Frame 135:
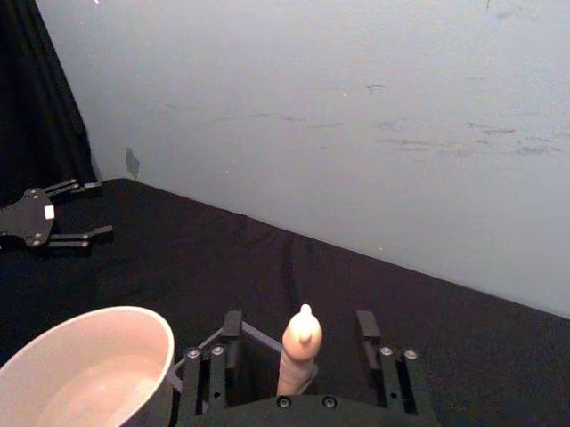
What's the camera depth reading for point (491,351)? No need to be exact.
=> About 322 mm.
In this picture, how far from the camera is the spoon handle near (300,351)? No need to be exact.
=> About 144 mm.
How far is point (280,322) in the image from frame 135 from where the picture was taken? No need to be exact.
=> About 383 mm.
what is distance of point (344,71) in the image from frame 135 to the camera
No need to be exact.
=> About 398 mm.
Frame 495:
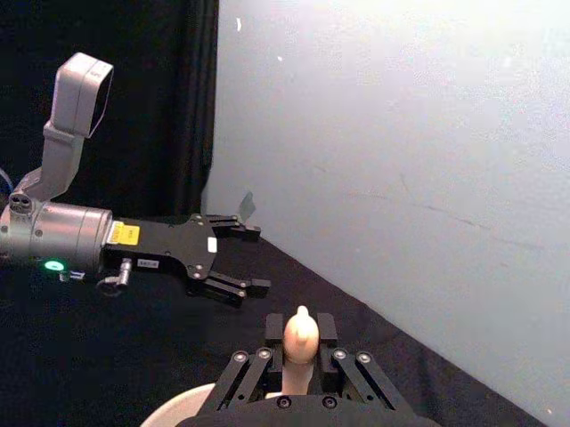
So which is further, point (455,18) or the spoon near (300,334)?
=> Point (455,18).
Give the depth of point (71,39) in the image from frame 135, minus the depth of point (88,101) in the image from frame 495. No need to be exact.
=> 550 mm.
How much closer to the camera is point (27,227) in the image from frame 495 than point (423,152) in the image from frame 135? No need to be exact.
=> 106 mm.
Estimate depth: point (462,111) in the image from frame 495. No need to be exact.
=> About 421 mm.
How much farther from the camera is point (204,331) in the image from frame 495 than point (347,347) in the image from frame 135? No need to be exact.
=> 76 mm.
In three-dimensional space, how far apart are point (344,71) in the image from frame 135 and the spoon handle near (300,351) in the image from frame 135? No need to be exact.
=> About 341 mm.
